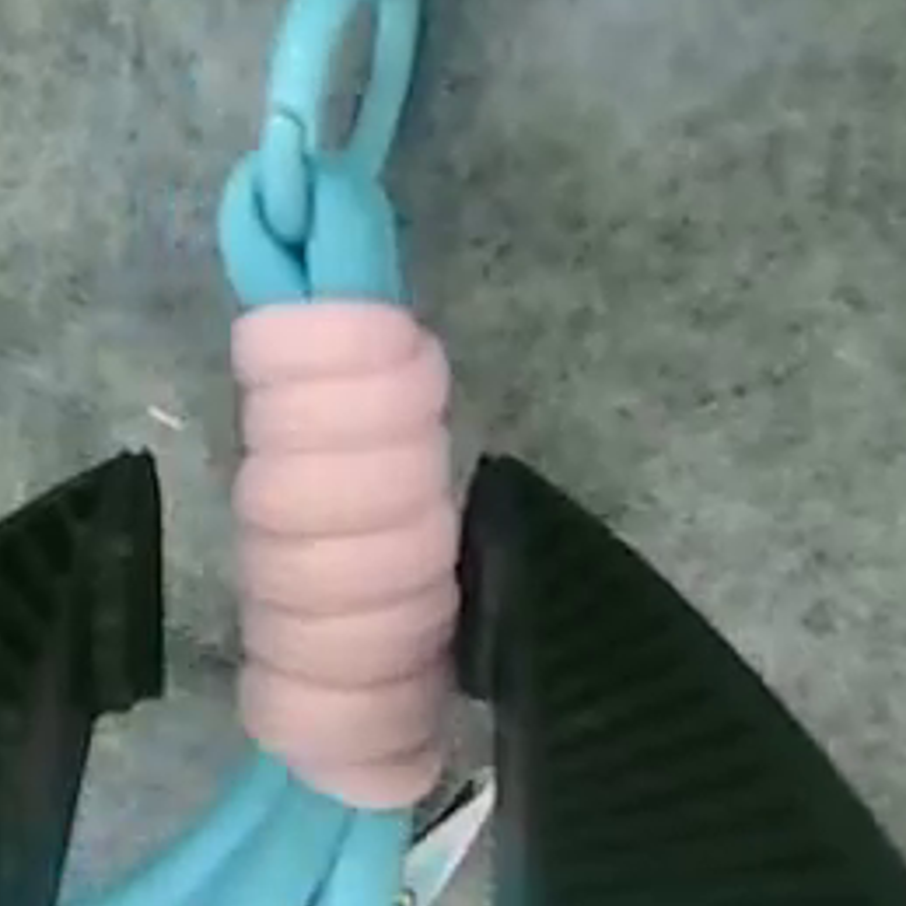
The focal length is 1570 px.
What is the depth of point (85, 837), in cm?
15.7
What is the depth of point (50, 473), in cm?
13.9
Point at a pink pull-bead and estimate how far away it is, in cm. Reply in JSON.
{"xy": [348, 533], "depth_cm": 11.6}
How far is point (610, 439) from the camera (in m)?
0.135
